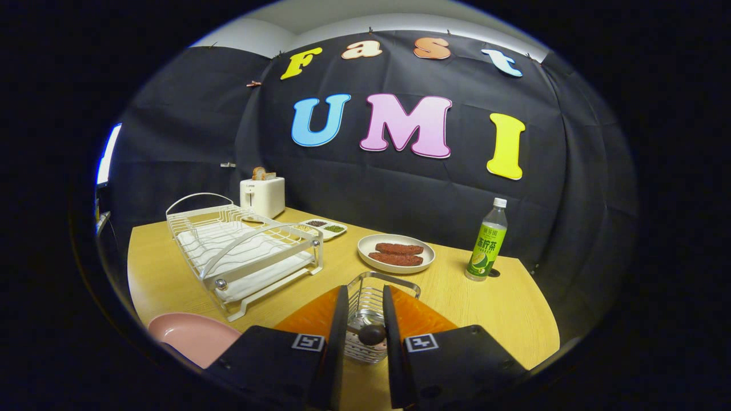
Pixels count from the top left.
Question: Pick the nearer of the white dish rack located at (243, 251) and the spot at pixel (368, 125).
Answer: The white dish rack located at (243, 251).

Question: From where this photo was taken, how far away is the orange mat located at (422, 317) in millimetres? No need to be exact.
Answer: 92 mm.

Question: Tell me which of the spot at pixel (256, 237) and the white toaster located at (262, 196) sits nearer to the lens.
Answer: The spot at pixel (256, 237).

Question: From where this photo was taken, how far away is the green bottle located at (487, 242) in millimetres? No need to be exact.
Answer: 333 mm.

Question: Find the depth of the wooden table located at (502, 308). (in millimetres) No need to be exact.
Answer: 237 mm.

